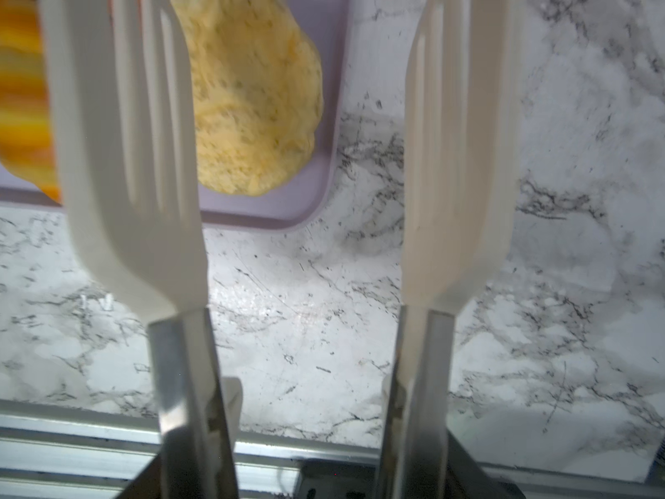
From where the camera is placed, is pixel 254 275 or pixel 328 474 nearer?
pixel 254 275

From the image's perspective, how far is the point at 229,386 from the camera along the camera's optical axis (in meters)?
0.090

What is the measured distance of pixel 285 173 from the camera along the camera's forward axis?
5.09 inches

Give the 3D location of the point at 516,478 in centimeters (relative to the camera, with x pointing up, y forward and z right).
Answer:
(-18.7, 26.2, 16.0)

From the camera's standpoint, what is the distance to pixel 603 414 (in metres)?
0.266

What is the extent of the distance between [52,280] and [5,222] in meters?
0.040

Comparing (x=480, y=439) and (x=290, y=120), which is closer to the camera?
(x=290, y=120)

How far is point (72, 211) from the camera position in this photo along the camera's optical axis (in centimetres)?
3.9

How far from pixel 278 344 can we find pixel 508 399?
0.196 meters

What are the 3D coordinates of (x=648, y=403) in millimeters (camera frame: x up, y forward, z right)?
(-127, 273, 280)

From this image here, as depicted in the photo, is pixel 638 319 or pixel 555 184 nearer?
pixel 555 184

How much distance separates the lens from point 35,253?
0.156m

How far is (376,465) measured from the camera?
23.3 cm

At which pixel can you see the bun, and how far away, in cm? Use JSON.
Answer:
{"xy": [251, 108], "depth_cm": 11.6}

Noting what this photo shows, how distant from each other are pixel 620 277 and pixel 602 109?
0.408ft

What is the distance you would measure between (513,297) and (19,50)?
1.021 ft

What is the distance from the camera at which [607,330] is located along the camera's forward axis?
0.247 metres

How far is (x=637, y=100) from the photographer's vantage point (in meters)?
0.210
